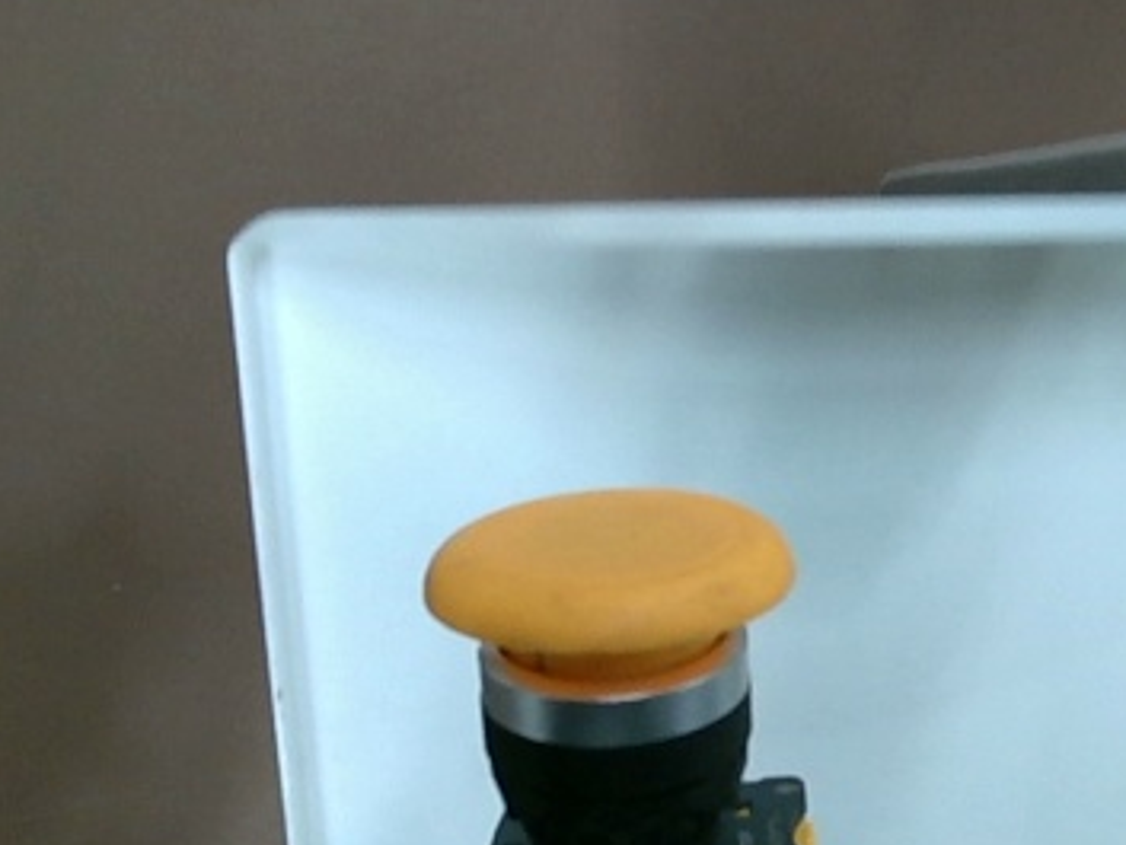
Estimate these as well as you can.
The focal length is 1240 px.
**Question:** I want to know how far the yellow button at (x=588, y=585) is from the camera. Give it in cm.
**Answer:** Close to 12.7 cm.

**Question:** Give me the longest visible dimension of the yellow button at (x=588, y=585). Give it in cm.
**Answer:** It's about 3.9 cm long.

